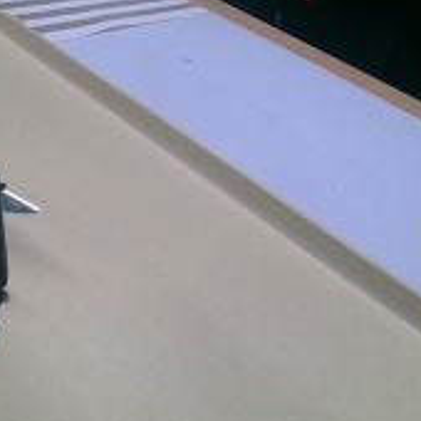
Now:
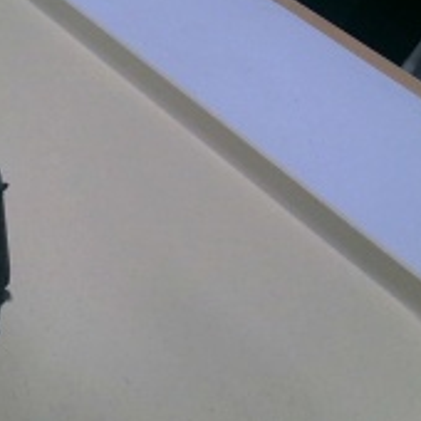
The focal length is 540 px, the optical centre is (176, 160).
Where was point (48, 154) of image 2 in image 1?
[78, 214]
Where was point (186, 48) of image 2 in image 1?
[209, 106]
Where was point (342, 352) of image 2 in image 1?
[368, 389]
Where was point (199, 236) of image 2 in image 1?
[222, 282]
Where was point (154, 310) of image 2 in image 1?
[179, 354]
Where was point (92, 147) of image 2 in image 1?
[119, 205]
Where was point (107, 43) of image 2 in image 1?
[132, 108]
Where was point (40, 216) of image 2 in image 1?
[72, 271]
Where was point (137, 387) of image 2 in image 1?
out of view
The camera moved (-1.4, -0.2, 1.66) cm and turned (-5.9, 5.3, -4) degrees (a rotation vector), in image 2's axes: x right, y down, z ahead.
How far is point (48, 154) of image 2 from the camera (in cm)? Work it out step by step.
In image 1: (78, 214)
Lens distortion: small
Corrected for the turn = (78, 214) rotated by (5.9, -5.3, 4) degrees = (24, 150)
Parallax in x = 24 - 48 = -24 px
Pixels from centre = 24 - 176 = -152 px
Depth = (focal length · move right - pixels from centre · move ahead) / parallax = (540 · (-1.4) - (-152) · 1.66) / (-24) = (-756 - (-252.32)) / (-24) = -503.68 / (-24) = 21.0 cm
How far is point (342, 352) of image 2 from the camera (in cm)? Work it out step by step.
In image 1: (368, 389)
Lens distortion: small
Corrected for the turn = (368, 389) rotated by (5.9, -5.3, 4) degrees = (294, 331)
Parallax in x = 294 - 342 = -48 px
Pixels from centre = 294 - 176 = 118 px
Depth = (focal length · move right - pixels from centre · move ahead) / parallax = (540 · (-1.4) - 118 · 1.66) / (-48) = (-756 - 195.88) / (-48) = -951.88 / (-48) = 19.8 cm
